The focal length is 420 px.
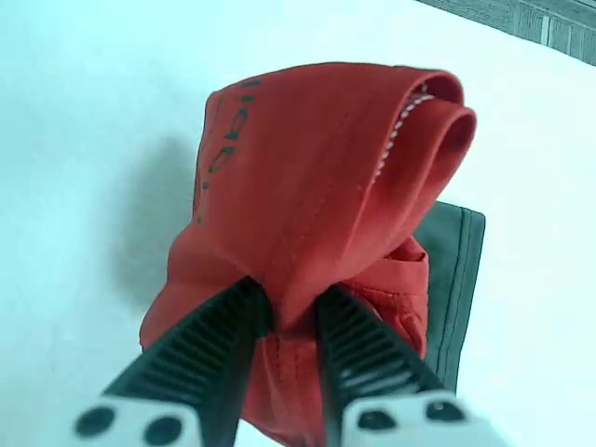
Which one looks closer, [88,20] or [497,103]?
[88,20]

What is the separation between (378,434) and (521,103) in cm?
33.9

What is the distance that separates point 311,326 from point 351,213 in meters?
0.038

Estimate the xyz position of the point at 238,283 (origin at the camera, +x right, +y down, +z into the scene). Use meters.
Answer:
(-0.020, 0.017, 0.120)

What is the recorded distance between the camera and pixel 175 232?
0.891 feet

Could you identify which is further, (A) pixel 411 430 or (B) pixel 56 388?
(B) pixel 56 388

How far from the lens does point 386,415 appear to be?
76mm

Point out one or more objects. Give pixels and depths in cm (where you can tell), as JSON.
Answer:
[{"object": "red shirt", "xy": [308, 177]}, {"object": "dark folded shirt", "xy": [459, 269], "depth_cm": 29.7}]

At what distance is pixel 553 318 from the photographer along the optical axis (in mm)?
324

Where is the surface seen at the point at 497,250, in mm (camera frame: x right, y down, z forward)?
(145, 21, 320)

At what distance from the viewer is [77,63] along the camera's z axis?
10.66 inches

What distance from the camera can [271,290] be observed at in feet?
0.390

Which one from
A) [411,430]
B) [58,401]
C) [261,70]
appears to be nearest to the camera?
[411,430]

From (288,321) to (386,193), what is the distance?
0.150 feet

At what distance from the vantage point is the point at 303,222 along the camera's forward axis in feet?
0.373

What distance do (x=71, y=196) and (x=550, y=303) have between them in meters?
0.348

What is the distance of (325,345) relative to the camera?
10.1cm

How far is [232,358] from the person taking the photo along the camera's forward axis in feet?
0.310
